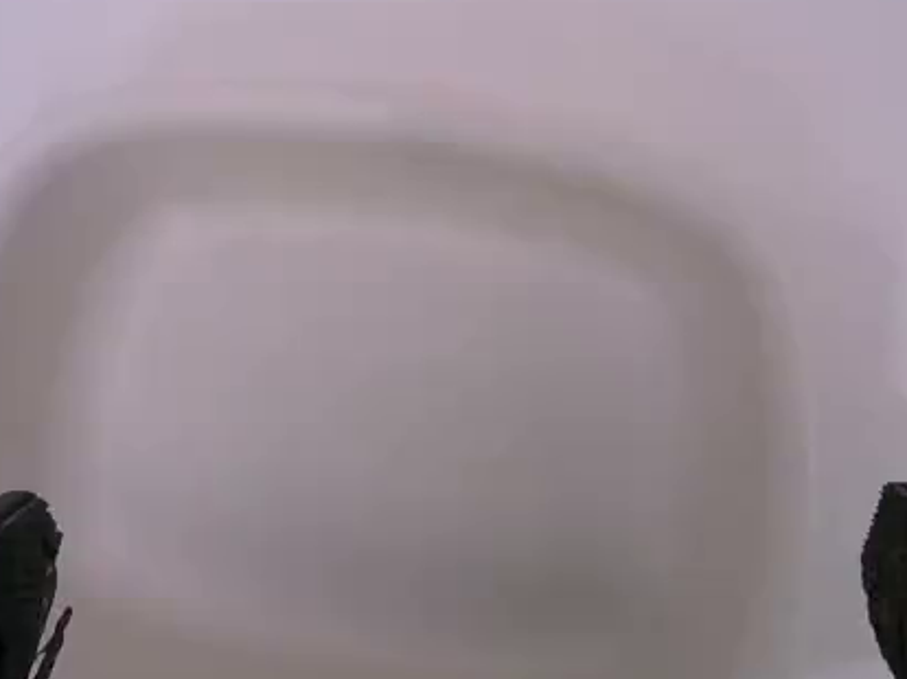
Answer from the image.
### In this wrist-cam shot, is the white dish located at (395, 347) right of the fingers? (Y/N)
N

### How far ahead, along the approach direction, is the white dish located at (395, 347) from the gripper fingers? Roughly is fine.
About 11cm

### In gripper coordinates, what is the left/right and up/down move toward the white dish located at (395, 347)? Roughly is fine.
Left by 2cm and down by 5cm

